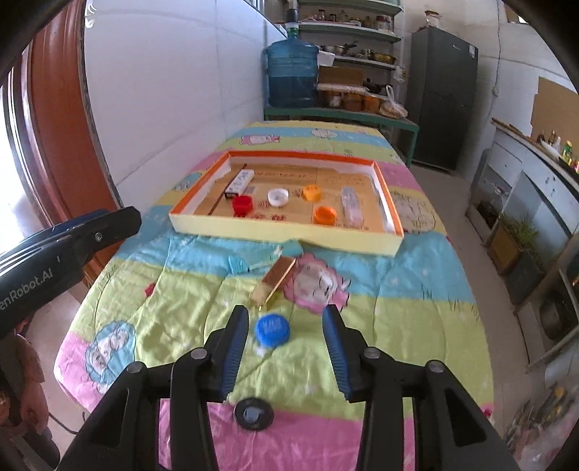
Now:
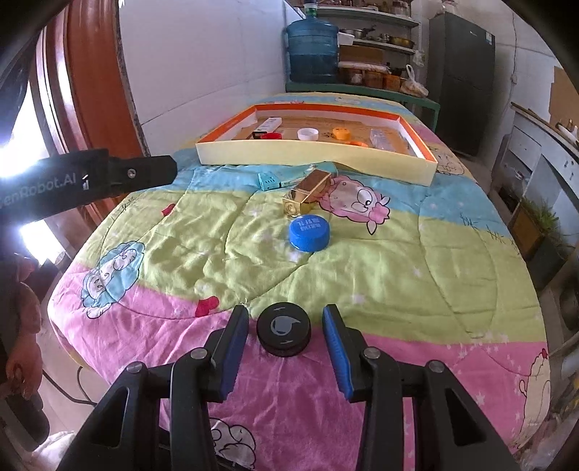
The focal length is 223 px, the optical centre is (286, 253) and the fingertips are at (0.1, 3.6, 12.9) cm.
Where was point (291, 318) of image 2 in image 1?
[258, 408]
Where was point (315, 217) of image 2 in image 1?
[277, 317]
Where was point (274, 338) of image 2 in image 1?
[246, 423]
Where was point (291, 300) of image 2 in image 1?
[258, 391]
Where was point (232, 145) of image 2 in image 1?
[203, 221]
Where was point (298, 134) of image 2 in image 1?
[268, 198]
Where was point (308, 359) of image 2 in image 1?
[272, 433]
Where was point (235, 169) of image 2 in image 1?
[207, 244]
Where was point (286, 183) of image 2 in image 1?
[254, 268]
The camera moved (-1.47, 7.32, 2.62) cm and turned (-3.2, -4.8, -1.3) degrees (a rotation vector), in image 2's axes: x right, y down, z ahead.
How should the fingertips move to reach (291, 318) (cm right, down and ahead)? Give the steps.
Same point in image 1: (258, 408)
Lens distortion: too large to triangulate
Estimated depth ≈ 11.7 cm
Right of the camera = (x − centre x) × depth / focal length = (291 − 286) × 11.7 / 223 = 0.3 cm
Down from the camera = (y − centre y) × depth / focal length = (318 − 253) × 11.7 / 223 = 3.4 cm
From the fingertips = (right, down, depth) − fingertips = (0.3, 3.4, 11.7) − (0.1, 3.6, 12.9) = (0.2, -0.2, -1.2) cm
If I closed now, would that point be between the fingertips? yes
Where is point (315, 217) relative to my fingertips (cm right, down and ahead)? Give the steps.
Same point in image 1: (277, 317)
Lens distortion: small
With the camera's turn undone = (277, 317) rotated by (3.2, 4.8, 1.3) degrees = (294, 304)
Disparity in y = 304 − 217 = 87 px
Pixels from centre = 304 − 253 = 51 px
Depth = (focal length × move down − pixels from centre × move ahead) / disparity = (223 × 7.32 − 51 × 2.62) / 87 = (1632.36 − 133.62) / 87 = 1498.74 / 87 = 17.2 cm
Right of the camera = (x − centre x) × depth / focal length = (315 − 286) × 17.2 / 223 = 2.2 cm
Down from the camera = (y − centre y) × depth / focal length = (217 − 253) × 17.2 / 223 = -2.8 cm
From the fingertips = (right, down, depth) − fingertips = (2.2, -2.8, 17.2) − (0.1, 3.6, 12.9) = (2.1, -6.4, 4.3) cm
If I closed now, would that point be between the fingertips? no
